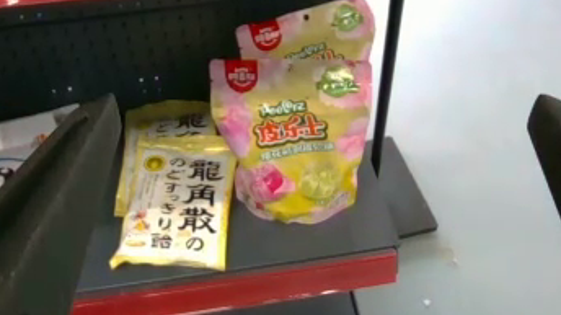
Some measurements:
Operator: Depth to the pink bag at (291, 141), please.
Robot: Close to 59 centimetres.
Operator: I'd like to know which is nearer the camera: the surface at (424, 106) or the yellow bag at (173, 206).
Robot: The nearer one is the yellow bag at (173, 206).
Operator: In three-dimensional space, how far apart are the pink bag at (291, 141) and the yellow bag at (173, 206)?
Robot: About 17 centimetres apart.
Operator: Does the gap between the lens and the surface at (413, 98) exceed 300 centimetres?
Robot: nope
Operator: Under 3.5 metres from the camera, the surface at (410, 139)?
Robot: yep
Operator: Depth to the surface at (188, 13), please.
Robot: The camera is 70 centimetres from the surface at (188, 13).
